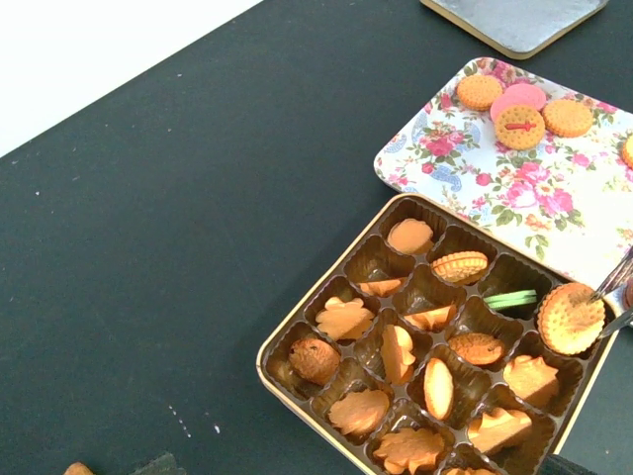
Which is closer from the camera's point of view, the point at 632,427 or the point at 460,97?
the point at 632,427

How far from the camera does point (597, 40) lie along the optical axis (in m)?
0.476

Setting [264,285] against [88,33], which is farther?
[88,33]

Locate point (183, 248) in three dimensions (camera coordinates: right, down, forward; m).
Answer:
(-0.120, 0.011, 0.405)

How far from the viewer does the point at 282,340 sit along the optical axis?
29.2cm

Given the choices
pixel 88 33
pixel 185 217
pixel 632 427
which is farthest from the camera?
pixel 88 33

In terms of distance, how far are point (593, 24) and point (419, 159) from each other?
0.309 m

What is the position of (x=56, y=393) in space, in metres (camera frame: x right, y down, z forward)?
(-0.201, 0.121, 0.351)

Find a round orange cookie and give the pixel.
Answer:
[571, 319]

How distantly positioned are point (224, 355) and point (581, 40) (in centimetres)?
52.3

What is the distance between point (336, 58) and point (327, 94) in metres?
0.063

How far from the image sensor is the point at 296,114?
47.7cm

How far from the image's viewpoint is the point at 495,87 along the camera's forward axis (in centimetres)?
43.9

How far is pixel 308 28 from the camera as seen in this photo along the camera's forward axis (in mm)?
561

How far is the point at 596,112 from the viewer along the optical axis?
1.338 feet

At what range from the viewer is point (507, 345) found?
0.925ft

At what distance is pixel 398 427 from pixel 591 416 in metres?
0.139

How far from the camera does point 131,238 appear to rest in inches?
16.53
